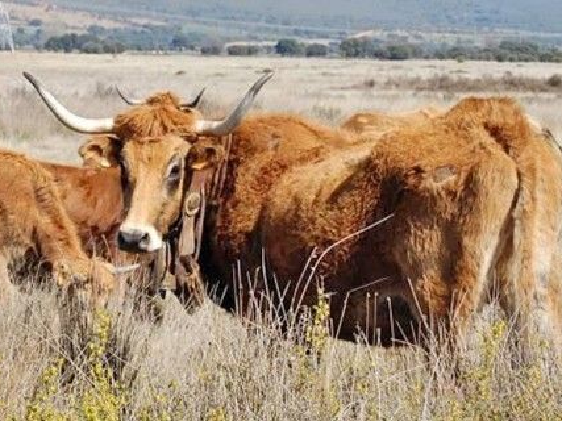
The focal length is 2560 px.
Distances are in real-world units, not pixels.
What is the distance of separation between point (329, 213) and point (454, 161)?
3.80 feet

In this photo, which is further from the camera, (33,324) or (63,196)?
(63,196)

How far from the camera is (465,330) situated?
11718mm

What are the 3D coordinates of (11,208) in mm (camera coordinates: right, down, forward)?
(-2136, -16, 20268)

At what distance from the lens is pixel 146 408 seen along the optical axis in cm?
1057

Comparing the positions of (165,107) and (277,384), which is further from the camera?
(165,107)

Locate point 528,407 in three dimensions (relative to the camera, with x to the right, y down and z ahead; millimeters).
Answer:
(1026, 816, 10608)

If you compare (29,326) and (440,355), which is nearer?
(440,355)

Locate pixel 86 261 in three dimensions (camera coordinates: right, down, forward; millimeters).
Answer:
(-1433, 373, 18830)

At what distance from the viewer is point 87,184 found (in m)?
21.3

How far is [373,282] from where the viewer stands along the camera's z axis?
1259cm

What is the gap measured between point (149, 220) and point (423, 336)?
197 cm

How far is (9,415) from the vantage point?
10.7 meters

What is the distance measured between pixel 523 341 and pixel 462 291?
0.41m

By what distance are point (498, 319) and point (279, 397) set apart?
72.8 inches

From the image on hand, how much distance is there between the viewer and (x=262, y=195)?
548 inches

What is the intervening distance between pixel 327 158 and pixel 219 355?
2390 mm

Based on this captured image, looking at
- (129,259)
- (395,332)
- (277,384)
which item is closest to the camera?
(277,384)

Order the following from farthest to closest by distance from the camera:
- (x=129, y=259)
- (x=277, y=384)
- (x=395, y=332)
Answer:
(x=129, y=259) → (x=395, y=332) → (x=277, y=384)

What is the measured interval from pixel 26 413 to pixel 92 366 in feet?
5.54

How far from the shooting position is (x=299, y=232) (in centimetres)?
1311

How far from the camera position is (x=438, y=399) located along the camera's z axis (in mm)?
10882

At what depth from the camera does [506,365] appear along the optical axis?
1141cm
